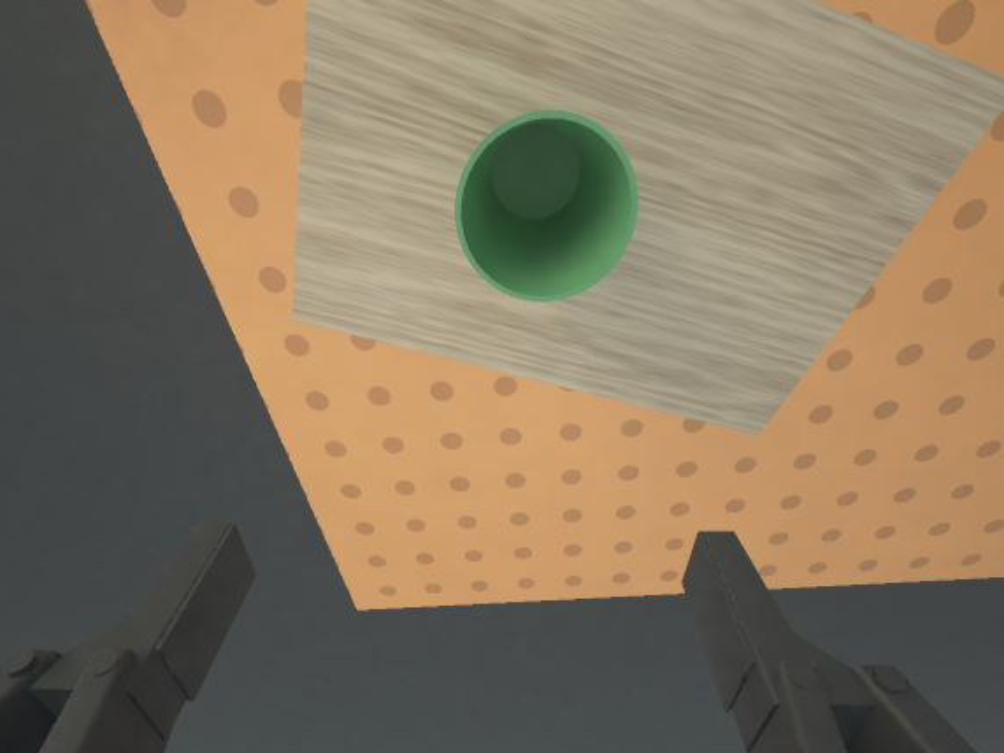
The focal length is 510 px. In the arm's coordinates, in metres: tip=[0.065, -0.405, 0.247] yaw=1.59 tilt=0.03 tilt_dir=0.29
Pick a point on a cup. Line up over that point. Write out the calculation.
Cup: pixel (546, 206)
Where the gripper would land: (489, 229)
Gap right in the image: about 0.036 m
Gap up in the image: about 0.016 m
Image right, in the arm's axes = (cos(yaw), sin(yaw)) = (cos(1.59), sin(1.59)) = (-0.019, 1.000)
Image up, in the arm's axes = (-sin(yaw), cos(yaw)) = (-1.000, -0.019)
Move = gap right * image right + gap up * image up = 0.036 * (-0.019, 1.000) + 0.016 * (-1.000, -0.019) = (-0.017, 0.036) m
New position = tip + move = (0.065, -0.405) + (-0.017, 0.036) = (0.048, -0.369) m
Distance to move = sqrt((-0.017)^2 + 0.036^2) = 0.040 m
Already lined up (within 0.02 m)? 0.040 >= 0.02, so no
